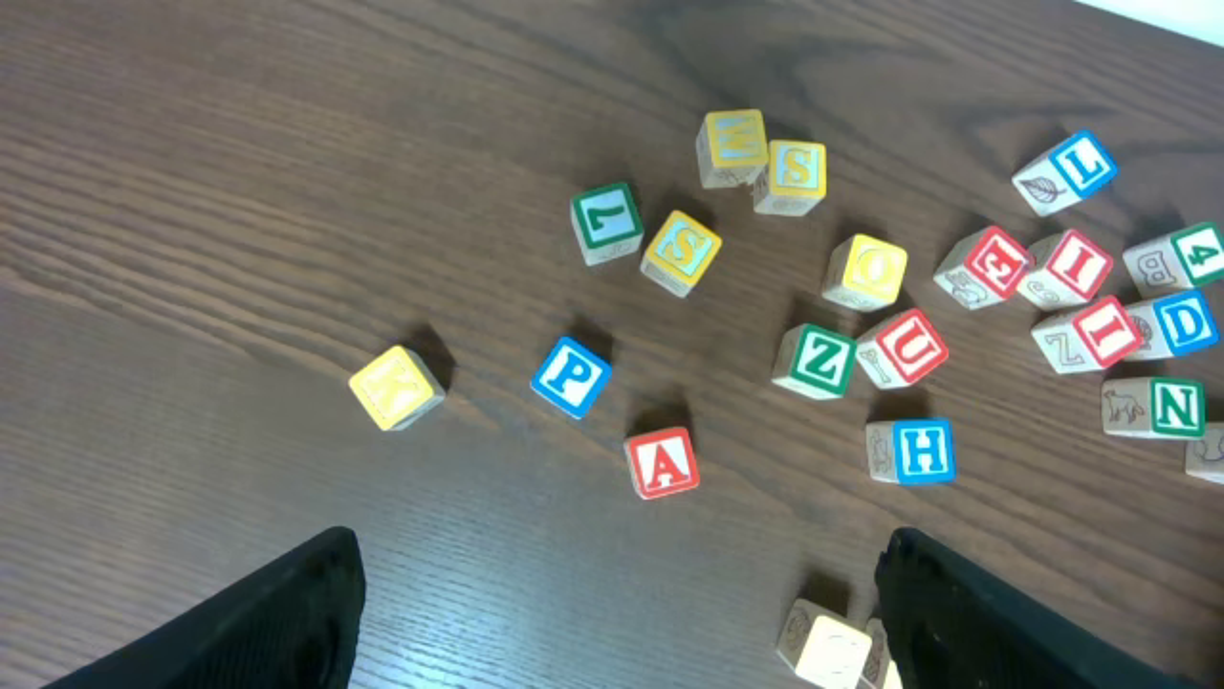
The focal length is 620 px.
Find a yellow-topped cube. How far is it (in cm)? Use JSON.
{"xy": [733, 146], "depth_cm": 32.3}
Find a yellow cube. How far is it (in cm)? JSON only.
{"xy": [681, 251], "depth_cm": 31.4}
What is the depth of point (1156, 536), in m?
0.341
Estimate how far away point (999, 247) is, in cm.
32.5
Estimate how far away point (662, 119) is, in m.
0.355
